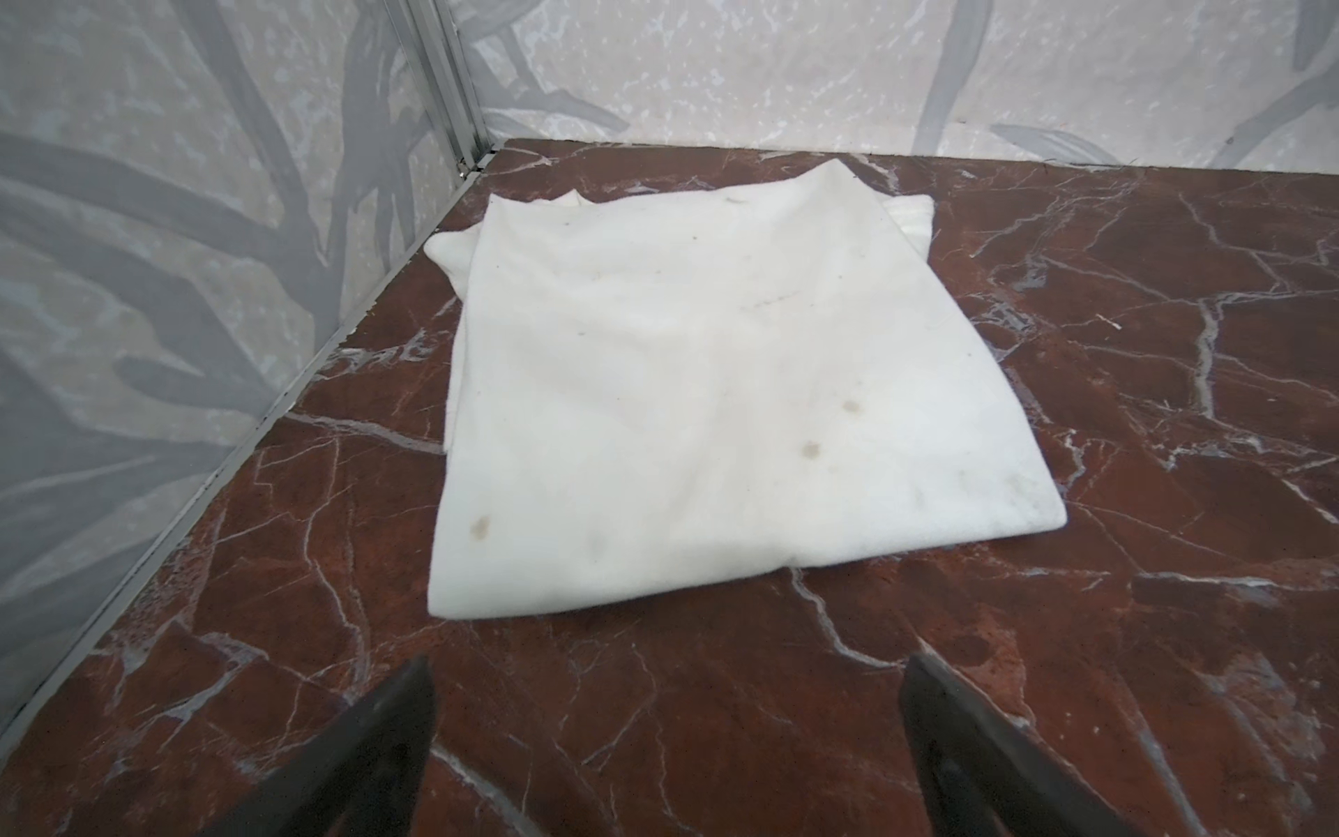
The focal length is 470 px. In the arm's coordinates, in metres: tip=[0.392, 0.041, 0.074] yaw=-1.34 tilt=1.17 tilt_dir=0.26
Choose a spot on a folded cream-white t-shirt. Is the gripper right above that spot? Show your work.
Folded cream-white t-shirt: pixel (724, 406)
Spot straight below the gripper: (676, 741)
Offset right in the image: about 0.023 m
Offset up in the image: about 0.102 m
Image right, in the arm's axes = (cos(yaw), sin(yaw)) = (cos(-1.34), sin(-1.34)) = (0.229, -0.973)
Image up, in the arm's axes = (-sin(yaw), cos(yaw)) = (0.973, 0.229)
Move = offset right * image right + offset up * image up = 0.023 * (0.229, -0.973) + 0.102 * (0.973, 0.229) = (0.105, 0.001) m
Goal = tip + move = (0.392, 0.041) + (0.105, 0.001) = (0.497, 0.042) m
Distance to move = sqrt(0.105^2 + 0.001^2) = 0.105 m
Lined up (within 0.02 m)? 0.105 >= 0.02, so no
